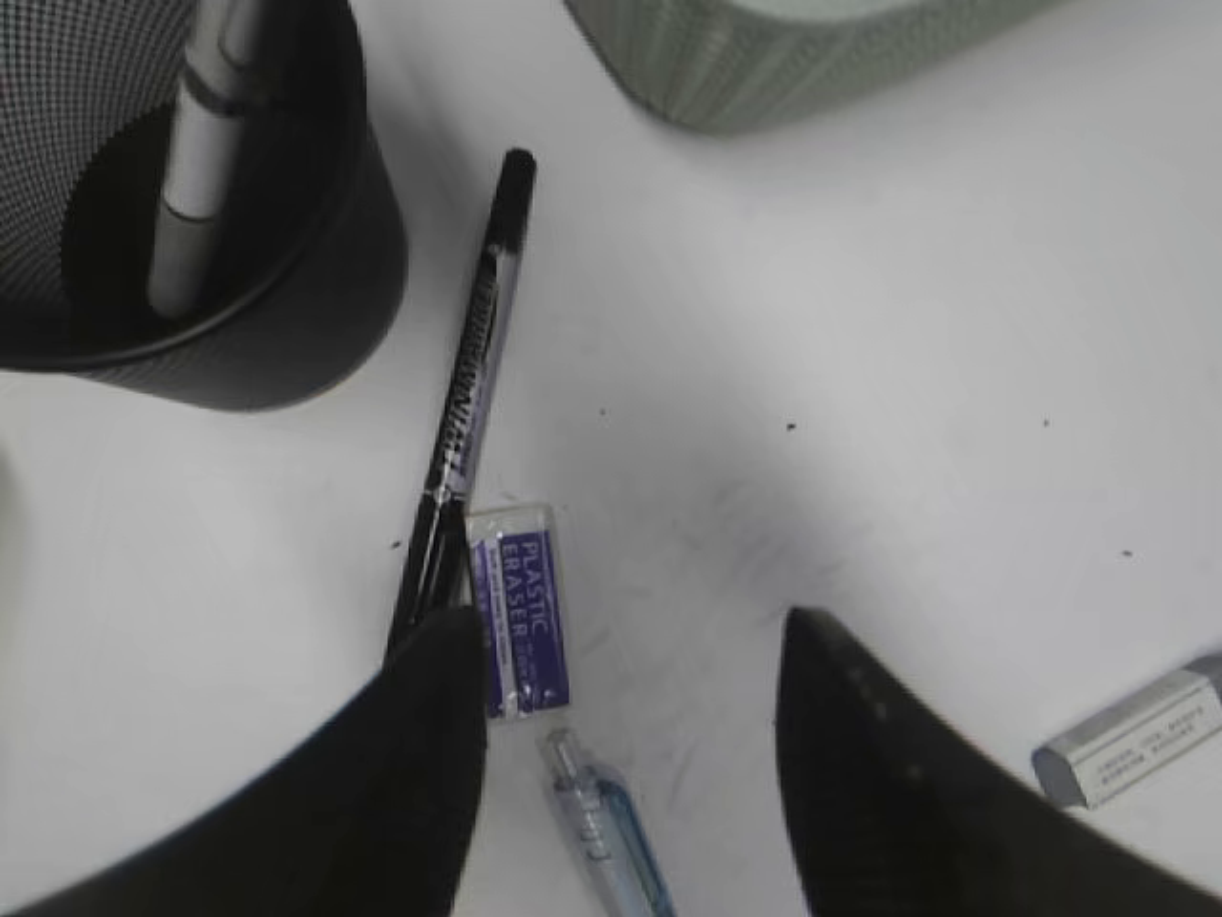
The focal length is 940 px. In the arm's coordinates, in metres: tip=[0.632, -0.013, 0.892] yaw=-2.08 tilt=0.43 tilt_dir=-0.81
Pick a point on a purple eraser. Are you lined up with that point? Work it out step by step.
Purple eraser: at (520, 608)
Going straight down, the gripper lands at: (564, 585)
Gap right in the image ≈ -0.011 m
Gap up in the image ≈ -0.005 m
Image right, in the arm's axes = (cos(yaw), sin(yaw)) = (cos(-2.08), sin(-2.08)) = (-0.487, -0.873)
Image up, in the arm's axes = (-sin(yaw), cos(yaw)) = (0.873, -0.487)
Move = gap right × image right + gap up × image up = -0.011 × (-0.487, -0.873) + (-0.005) × (0.873, -0.487) = (0.001, 0.012) m
Target = tip + move = (0.632, -0.013) + (0.001, 0.012) = (0.633, -0.001) m
Distance to move = √(0.001² + 0.012²) = 0.012 m
Lined up (within 0.02 m)? 0.012 < 0.02, so yes
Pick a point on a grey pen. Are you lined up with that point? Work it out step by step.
Grey pen: at (193, 172)
Going straight down, the gripper lands at: (564, 585)
Gap right in the image ≈ -0.070 m
Gap up in the image ≈ 0.080 m
Image right, in the arm's axes = (cos(yaw), sin(yaw)) = (cos(-2.08), sin(-2.08)) = (-0.487, -0.873)
Image up, in the arm's axes = (-sin(yaw), cos(yaw)) = (0.873, -0.487)
Move = gap right × image right + gap up × image up = -0.070 × (-0.487, -0.873) + 0.080 × (0.873, -0.487) = (0.104, 0.022) m
Target = tip + move = (0.632, -0.013) + (0.104, 0.022) = (0.736, 0.009) m
Distance to move = √(0.104² + 0.022²) = 0.106 m
Lined up (within 0.02 m)? 0.106 ≥ 0.02, so no
